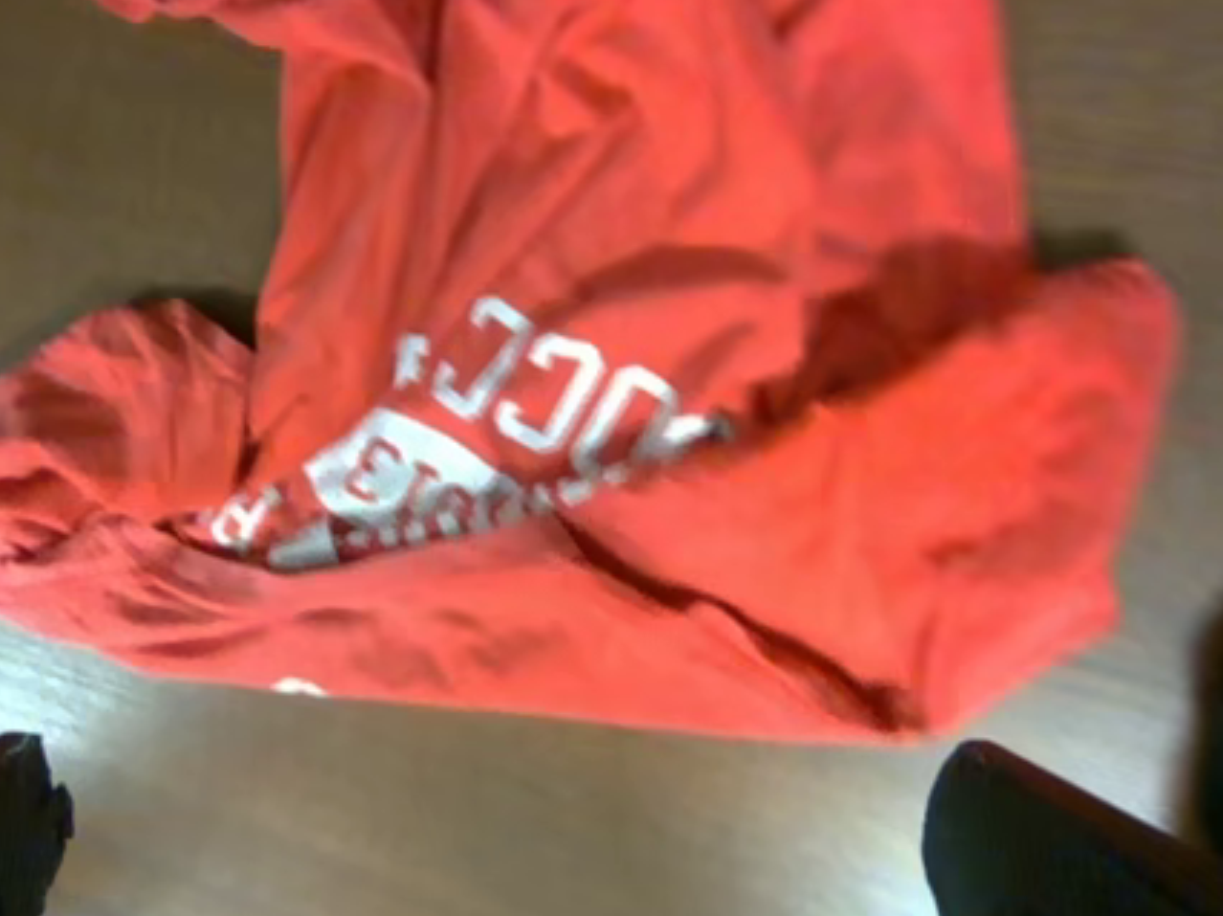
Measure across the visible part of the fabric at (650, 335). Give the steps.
True span: about 43.9 cm
Edges: (64, 335), (1172, 335)
Span in the image = 1172 - 64 = 1108 px
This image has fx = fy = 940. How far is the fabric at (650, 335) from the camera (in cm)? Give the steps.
Depth = focal length * true span / span in the image = 940 * 43.9 / 1108 = 37.2 cm
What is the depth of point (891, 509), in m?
0.325
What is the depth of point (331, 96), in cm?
38.9
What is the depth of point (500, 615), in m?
0.388
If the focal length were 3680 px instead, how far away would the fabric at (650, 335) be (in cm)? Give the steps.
Depth = focal length * true span / span in the image = 3680 * 43.9 / 1108 = 145.8 cm
